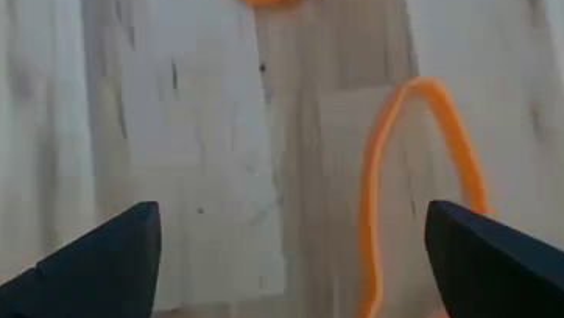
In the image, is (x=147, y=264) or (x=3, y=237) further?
(x=3, y=237)

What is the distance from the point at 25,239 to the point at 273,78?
0.073 m

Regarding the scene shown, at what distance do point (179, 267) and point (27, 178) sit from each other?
43mm

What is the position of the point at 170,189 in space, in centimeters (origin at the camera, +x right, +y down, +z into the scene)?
(-2.8, 0.7, 12.5)

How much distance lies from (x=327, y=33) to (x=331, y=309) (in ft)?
0.237

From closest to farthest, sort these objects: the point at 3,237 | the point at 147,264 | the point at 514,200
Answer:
the point at 147,264
the point at 3,237
the point at 514,200

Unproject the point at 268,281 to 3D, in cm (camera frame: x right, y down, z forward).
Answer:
(-0.4, 3.0, 12.7)

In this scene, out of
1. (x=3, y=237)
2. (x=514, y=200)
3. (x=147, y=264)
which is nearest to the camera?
(x=147, y=264)

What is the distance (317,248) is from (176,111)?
0.050m

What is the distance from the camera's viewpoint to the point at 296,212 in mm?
131

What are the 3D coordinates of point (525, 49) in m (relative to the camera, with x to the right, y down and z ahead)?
(0.071, -0.032, 0.149)

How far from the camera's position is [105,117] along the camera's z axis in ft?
0.406

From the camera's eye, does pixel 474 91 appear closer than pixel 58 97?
No

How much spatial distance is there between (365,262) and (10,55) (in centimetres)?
10.4

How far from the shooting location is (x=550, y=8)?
5.98 inches

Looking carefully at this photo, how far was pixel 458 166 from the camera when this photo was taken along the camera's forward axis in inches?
5.54

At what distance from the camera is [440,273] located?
10.3cm

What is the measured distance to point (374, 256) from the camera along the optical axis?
0.132m

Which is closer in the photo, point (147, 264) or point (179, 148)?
point (147, 264)

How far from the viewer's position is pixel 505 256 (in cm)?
8.2

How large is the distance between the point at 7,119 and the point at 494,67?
13.1 cm

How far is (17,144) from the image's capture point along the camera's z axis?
11.9 centimetres

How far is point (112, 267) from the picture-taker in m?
0.076
